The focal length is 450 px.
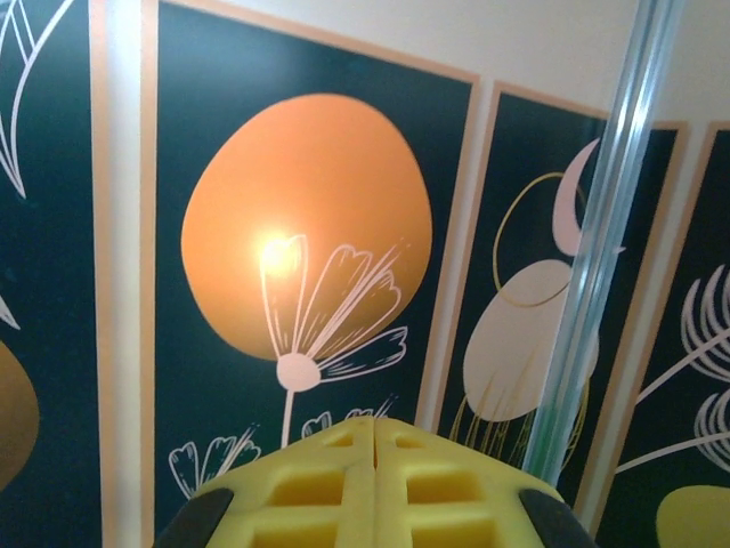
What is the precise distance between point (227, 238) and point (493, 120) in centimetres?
32.1

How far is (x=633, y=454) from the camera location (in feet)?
2.08

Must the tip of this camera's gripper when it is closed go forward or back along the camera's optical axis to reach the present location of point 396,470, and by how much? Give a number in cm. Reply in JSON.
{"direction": "back", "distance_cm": 2.4}

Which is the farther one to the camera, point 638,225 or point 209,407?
point 638,225

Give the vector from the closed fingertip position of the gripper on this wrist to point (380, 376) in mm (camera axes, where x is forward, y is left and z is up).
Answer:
(433, -19, -82)

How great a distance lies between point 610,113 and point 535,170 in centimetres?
15.2

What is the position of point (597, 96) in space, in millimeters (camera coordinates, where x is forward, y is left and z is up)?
(581, -305, 234)

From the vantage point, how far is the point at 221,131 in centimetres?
36.3

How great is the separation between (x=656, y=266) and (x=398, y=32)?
45.4cm

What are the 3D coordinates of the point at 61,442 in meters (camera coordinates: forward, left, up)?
(0.366, 0.247, -0.136)

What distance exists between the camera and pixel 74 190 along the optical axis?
32.3 centimetres

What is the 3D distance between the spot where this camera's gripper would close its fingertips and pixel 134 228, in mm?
321

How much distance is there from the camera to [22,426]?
348 mm

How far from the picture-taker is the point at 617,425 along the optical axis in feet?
2.13

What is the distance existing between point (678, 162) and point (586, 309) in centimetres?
22.6

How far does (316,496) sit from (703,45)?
27.61 inches

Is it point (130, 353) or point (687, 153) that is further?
point (687, 153)

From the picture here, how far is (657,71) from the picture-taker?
22.62 inches

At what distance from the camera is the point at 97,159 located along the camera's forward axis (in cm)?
32.5

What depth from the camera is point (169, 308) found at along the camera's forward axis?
1.251 ft

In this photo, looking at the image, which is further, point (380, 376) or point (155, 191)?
point (380, 376)

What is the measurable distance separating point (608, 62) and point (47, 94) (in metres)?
0.61

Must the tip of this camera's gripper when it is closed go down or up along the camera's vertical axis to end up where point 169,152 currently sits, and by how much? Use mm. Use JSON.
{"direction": "up", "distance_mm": 130}

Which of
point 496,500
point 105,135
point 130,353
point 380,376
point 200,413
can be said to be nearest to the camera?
point 496,500

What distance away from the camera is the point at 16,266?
1.043 feet

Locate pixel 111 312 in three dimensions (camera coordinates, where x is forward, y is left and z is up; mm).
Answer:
(358, 201, -28)

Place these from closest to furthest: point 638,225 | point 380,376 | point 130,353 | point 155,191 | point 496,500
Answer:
point 496,500, point 155,191, point 130,353, point 380,376, point 638,225
